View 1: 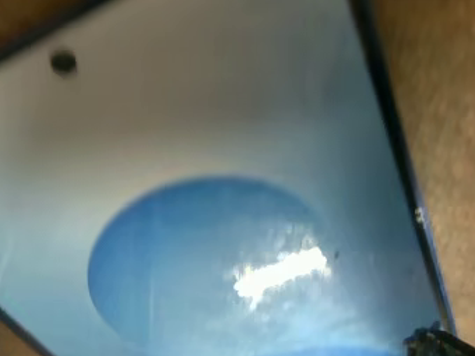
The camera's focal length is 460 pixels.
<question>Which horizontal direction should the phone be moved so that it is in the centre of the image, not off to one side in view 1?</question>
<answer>Right</answer>
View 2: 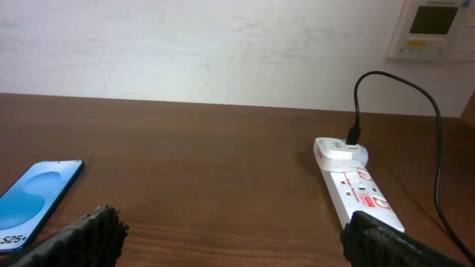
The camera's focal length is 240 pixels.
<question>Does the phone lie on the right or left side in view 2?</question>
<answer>Left</answer>
